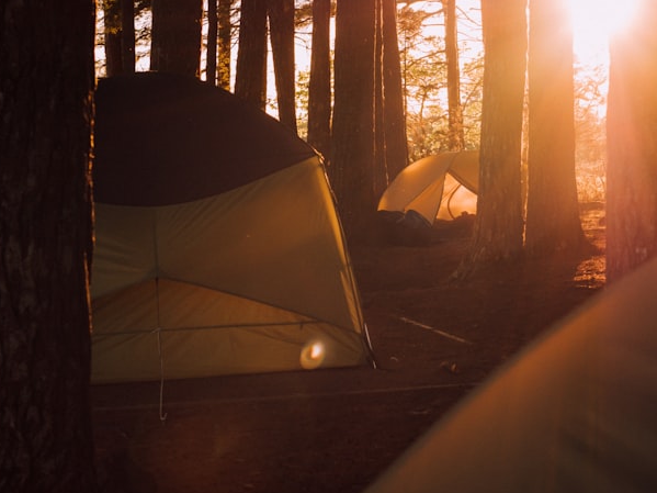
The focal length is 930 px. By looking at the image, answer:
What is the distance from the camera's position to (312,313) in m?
6.72

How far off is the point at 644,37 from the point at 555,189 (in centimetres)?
653

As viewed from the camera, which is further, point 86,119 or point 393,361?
point 393,361

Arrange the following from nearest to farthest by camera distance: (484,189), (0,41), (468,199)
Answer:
1. (0,41)
2. (484,189)
3. (468,199)

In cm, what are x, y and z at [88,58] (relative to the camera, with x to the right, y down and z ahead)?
(-91, -71, 361)

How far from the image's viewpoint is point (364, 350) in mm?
6945

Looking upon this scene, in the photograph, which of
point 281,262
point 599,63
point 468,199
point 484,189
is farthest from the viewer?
point 599,63

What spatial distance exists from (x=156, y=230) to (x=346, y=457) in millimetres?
2189

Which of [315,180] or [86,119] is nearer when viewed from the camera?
[86,119]

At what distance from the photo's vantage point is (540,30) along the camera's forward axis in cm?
1136

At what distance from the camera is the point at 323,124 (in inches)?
585

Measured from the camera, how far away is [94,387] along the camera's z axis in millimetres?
6751

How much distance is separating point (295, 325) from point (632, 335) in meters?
4.78

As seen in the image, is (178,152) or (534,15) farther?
(534,15)

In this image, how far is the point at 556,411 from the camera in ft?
7.12

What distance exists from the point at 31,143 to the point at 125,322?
336 cm

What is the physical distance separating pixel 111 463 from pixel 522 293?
5767 mm

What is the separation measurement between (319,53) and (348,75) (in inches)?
91.8

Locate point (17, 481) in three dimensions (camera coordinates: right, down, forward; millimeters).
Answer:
(-1120, 847, 3517)

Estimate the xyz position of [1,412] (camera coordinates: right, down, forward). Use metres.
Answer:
(-1.17, 0.59, 3.48)

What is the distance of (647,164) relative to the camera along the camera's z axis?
4.56 meters

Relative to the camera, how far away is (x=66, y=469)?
359cm

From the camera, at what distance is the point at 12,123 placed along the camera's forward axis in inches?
136
